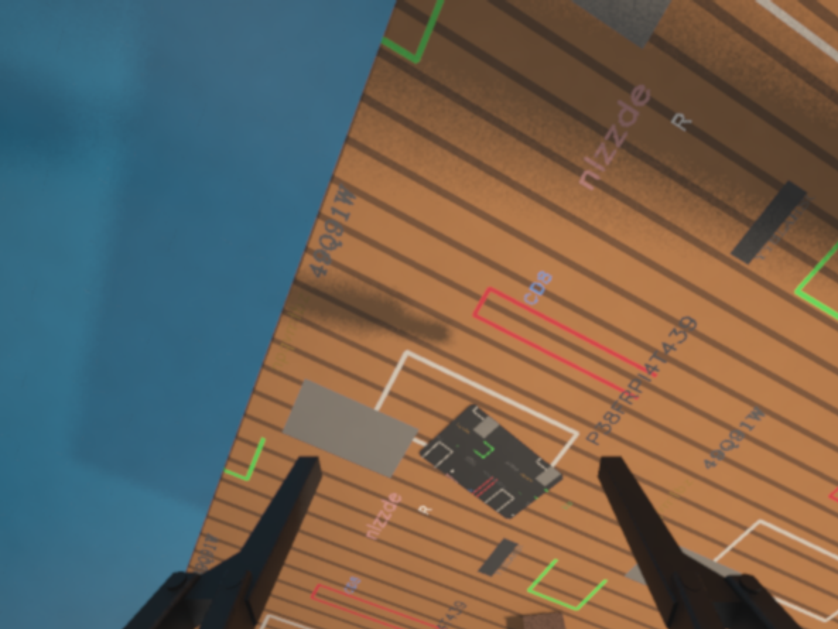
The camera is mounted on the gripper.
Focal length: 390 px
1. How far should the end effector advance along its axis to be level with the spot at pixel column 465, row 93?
93 millimeters
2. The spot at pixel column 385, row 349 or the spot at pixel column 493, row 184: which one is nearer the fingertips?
The spot at pixel column 385, row 349
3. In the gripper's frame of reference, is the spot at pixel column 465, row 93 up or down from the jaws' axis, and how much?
138 millimeters up
